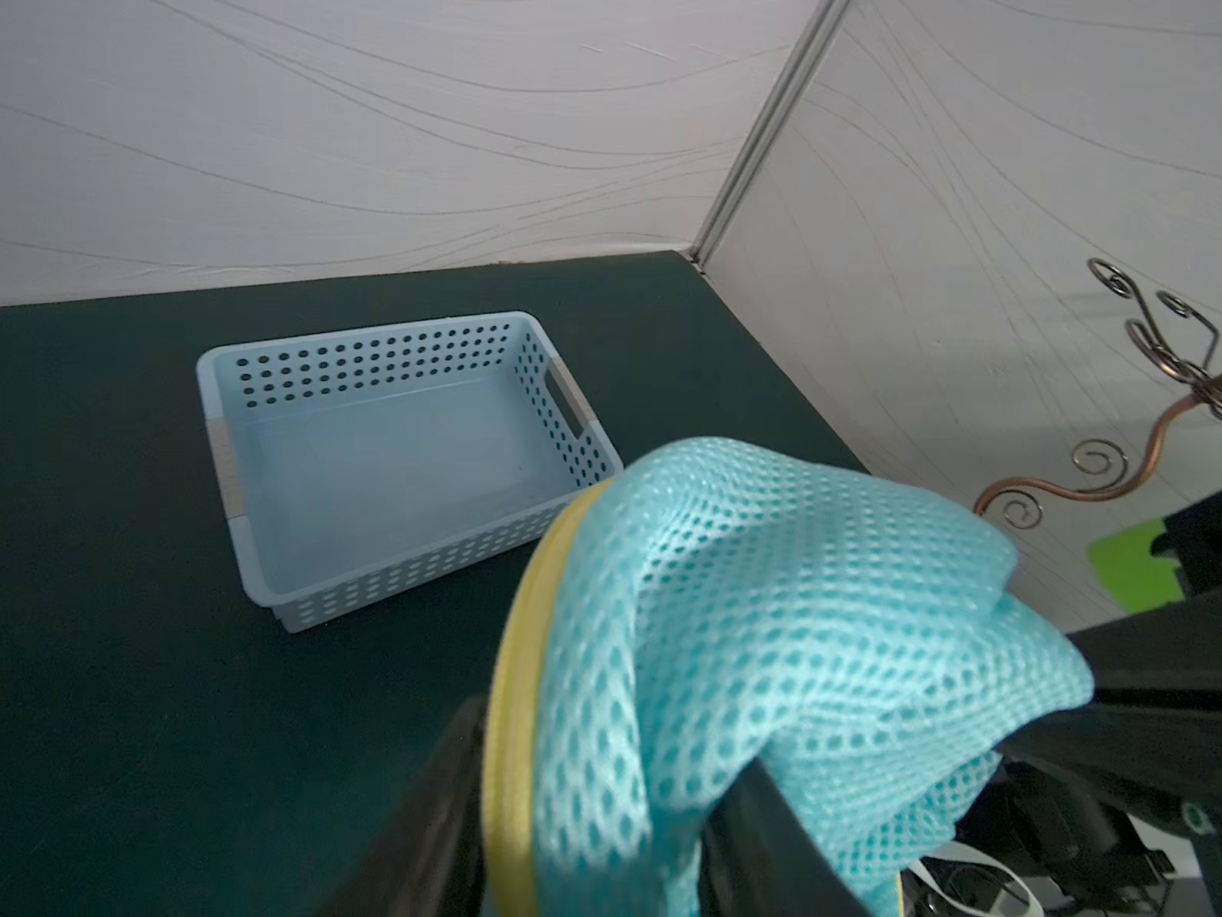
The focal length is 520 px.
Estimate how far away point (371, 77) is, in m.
0.532
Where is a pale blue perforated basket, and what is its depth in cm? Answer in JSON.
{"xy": [385, 441], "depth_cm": 48.0}
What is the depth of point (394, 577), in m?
0.392
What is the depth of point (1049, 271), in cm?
54.7
